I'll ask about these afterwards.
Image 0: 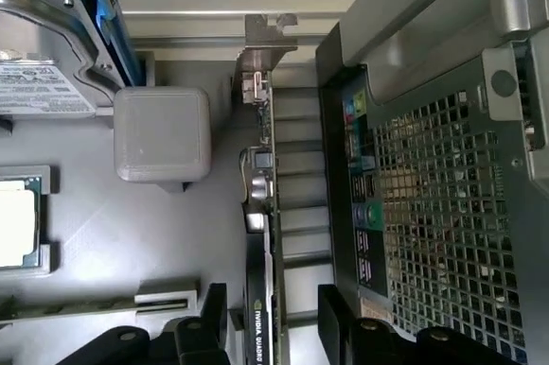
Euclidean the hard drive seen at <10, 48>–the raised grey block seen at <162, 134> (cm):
7.2
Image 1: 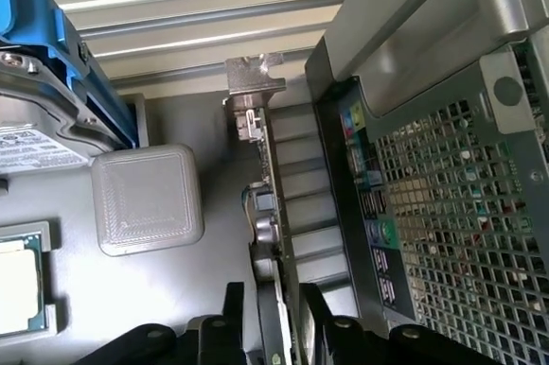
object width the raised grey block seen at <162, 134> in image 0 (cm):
2.9
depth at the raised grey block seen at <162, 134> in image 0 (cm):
11.0
